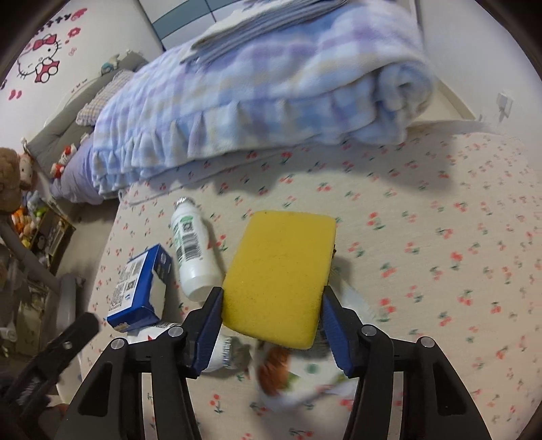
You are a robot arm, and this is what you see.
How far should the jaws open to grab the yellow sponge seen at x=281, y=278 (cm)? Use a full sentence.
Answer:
From the image, the width of the yellow sponge seen at x=281, y=278 is estimated at 5.9 cm.
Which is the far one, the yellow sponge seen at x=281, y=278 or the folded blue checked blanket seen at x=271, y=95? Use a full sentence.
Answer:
Ranking the yellow sponge seen at x=281, y=278 and the folded blue checked blanket seen at x=271, y=95 by depth, the farther comes out as the folded blue checked blanket.
